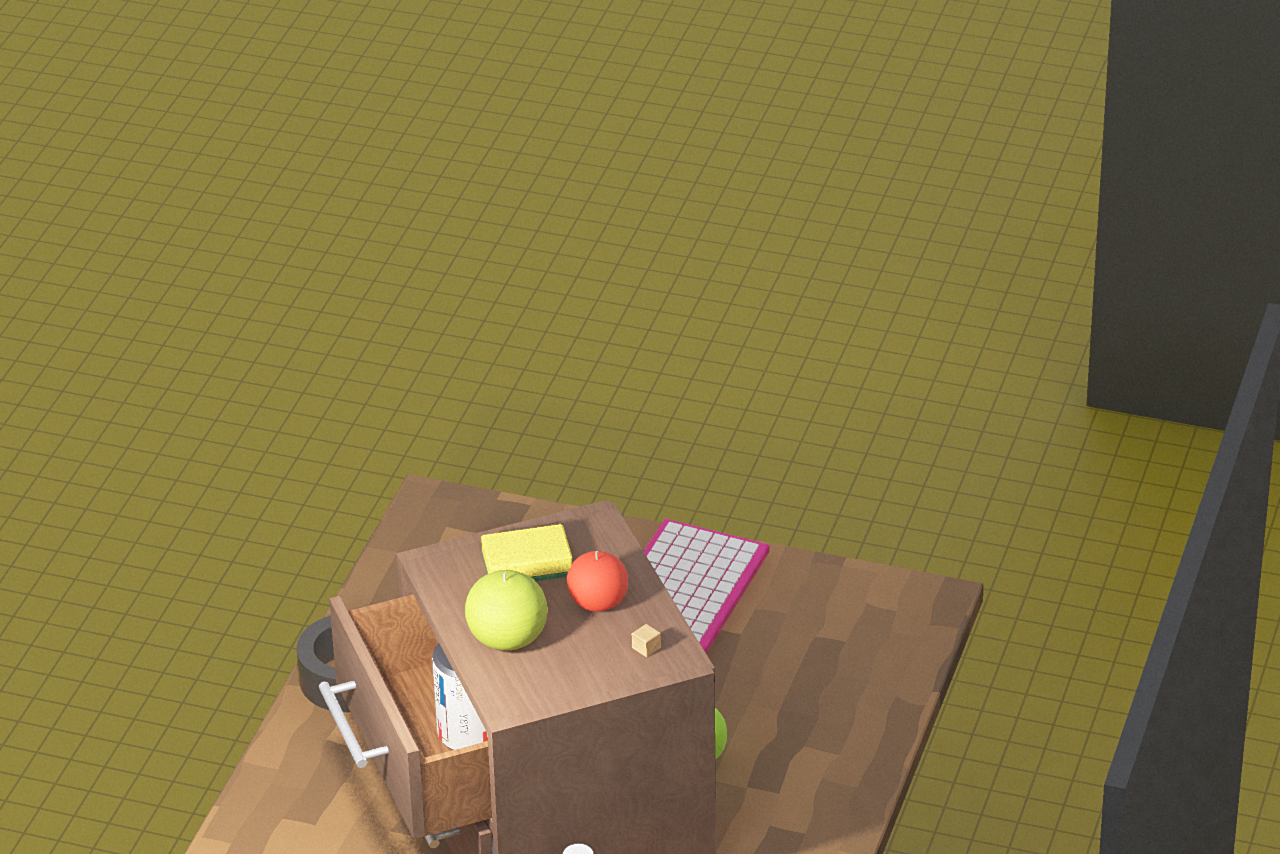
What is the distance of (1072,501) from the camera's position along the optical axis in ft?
19.008

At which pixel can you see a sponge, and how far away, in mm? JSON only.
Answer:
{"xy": [529, 552], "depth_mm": 4235}

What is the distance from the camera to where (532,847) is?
164.22 inches

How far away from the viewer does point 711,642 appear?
458.9 centimetres

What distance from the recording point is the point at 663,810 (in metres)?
4.210

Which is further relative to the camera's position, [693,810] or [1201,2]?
[1201,2]

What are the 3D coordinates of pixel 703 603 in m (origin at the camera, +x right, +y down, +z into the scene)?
(0.071, 0.199, 4.626)

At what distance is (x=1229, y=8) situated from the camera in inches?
216.08

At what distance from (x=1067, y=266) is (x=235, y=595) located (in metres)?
1.420

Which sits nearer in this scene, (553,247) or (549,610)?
(549,610)

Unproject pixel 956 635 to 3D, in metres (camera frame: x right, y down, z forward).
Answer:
(0.354, 0.233, 4.601)

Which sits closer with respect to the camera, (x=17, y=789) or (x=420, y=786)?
(x=420, y=786)

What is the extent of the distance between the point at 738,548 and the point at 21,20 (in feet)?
8.416

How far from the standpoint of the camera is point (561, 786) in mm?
4136

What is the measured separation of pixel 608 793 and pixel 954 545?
5.373 feet

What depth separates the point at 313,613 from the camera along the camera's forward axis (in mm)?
5630

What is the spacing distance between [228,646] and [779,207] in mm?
1284

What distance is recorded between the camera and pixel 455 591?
423.0cm
